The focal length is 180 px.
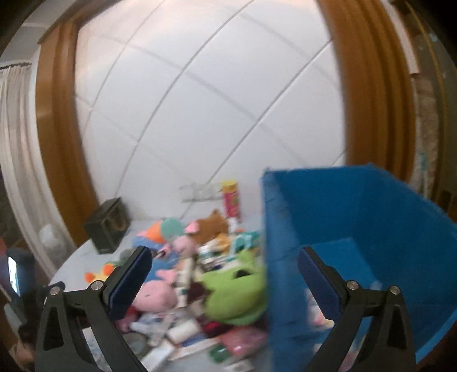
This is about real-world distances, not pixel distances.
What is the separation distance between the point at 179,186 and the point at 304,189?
23.72 inches

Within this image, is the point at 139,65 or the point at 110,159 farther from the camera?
the point at 110,159

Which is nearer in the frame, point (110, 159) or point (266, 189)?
point (266, 189)

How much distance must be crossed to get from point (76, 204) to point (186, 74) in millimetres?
1017

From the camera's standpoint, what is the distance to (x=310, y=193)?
1.758 feet

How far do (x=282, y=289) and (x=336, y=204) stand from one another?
1.629 ft

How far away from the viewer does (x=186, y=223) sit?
963 millimetres

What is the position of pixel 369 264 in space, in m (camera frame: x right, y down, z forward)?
(0.492, 0.232, 0.413)

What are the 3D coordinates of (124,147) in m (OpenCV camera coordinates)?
(-0.540, -0.259, 0.815)

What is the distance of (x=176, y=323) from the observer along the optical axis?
359mm

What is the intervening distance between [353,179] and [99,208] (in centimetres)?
116.0

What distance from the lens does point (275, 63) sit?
0.593 m

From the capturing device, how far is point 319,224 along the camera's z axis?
0.570 meters

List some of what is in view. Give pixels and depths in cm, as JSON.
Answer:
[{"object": "blue container", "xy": [357, 229], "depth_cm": 53.1}]

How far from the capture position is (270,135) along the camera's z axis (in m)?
0.740

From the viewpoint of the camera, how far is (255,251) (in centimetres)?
53.1

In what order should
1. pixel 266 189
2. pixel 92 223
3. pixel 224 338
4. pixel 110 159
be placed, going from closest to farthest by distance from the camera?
pixel 224 338 < pixel 266 189 < pixel 92 223 < pixel 110 159

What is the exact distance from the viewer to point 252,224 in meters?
0.798
